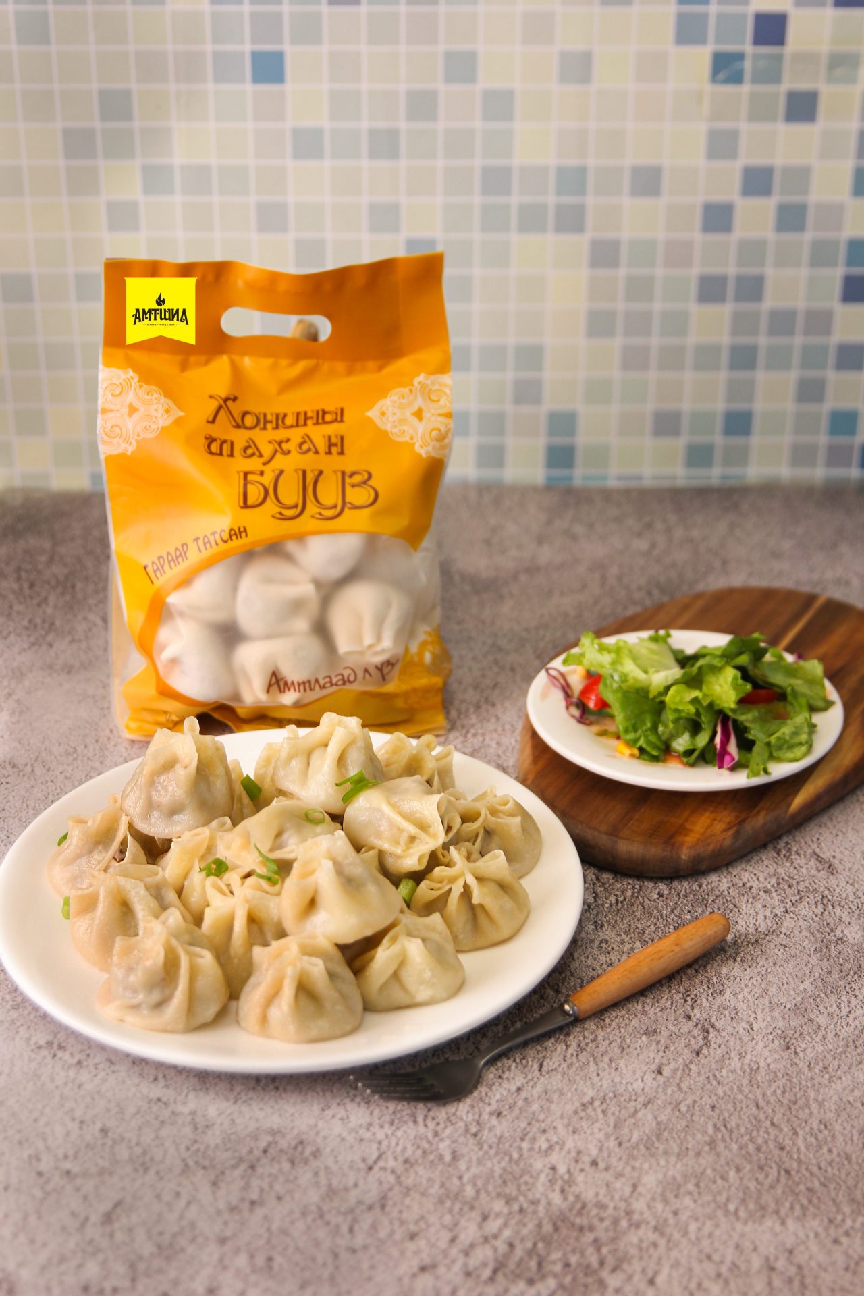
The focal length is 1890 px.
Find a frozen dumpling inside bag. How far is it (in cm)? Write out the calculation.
Location: (280, 667)
Opposite edges: (236, 677), (331, 659)
Span in pixels = sqrt((331 - 236)**2 + (677 - 659)**2) = 97 px
Real span ~ 5.4 cm
Distance = focal length * real span / span in pixels = 1890 * 5.4 / 97 = 105.2 cm
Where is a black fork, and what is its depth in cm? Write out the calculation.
Location: (561, 1015)
Opposite edges: (377, 1095), (727, 924)
Span in pixels = sqrt((727 - 377)**2 + (1095 - 924)**2) = 390 px
Real span ~ 17.7 cm
Distance = focal length * real span / span in pixels = 1890 * 17.7 / 390 = 85.8 cm
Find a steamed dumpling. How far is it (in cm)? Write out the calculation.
Location: (163, 977)
Opposite edges: (98, 991), (218, 966)
Span in pixels = sqrt((218 - 98)**2 + (991 - 966)**2) = 123 px
Real span ~ 5.3 cm
Distance = focal length * real span / span in pixels = 1890 * 5.3 / 123 = 81.4 cm
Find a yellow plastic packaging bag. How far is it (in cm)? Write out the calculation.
Location: (273, 495)
Opposite edges: (270, 270), (281, 721)
Span in pixels = sqrt((281 - 270)**2 + (721 - 270)**2) = 451 px
Real span ~ 25.3 cm
Distance = focal length * real span / span in pixels = 1890 * 25.3 / 451 = 106.0 cm
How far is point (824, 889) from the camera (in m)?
0.96
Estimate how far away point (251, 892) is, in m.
0.84
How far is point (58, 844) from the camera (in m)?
0.92
